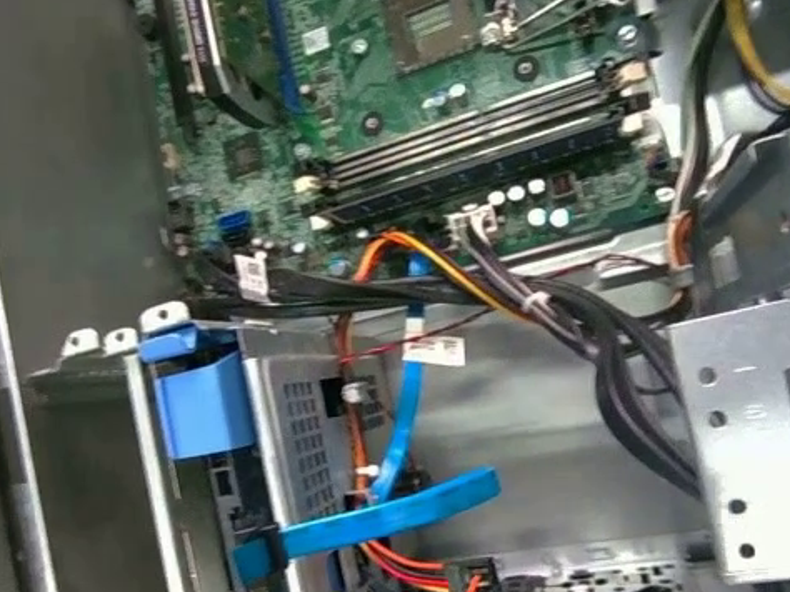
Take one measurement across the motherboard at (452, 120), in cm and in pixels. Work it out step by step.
Actual size: about 25.3 cm
Edges: (159, 120), (654, 120)
Size in the image = 654 - 159 = 495 px
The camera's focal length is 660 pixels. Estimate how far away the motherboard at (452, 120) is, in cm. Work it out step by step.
Depth = focal length * actual size / size in the image = 660 * 25.3 / 495 = 33.7 cm
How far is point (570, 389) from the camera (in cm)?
31.5
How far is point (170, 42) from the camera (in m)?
0.359
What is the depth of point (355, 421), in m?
0.275
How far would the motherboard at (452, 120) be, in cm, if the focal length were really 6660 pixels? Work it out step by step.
Depth = focal length * actual size / size in the image = 6660 * 25.3 / 495 = 340.4 cm
